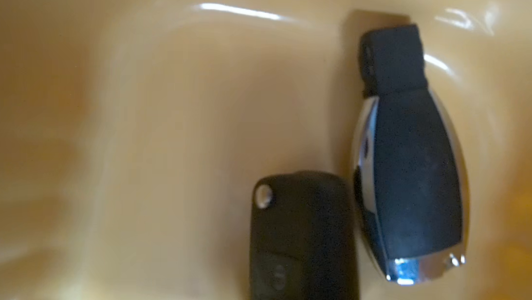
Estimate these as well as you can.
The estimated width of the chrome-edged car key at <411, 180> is 3 centimeters.
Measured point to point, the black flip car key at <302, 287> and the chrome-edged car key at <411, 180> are 4 centimeters apart.
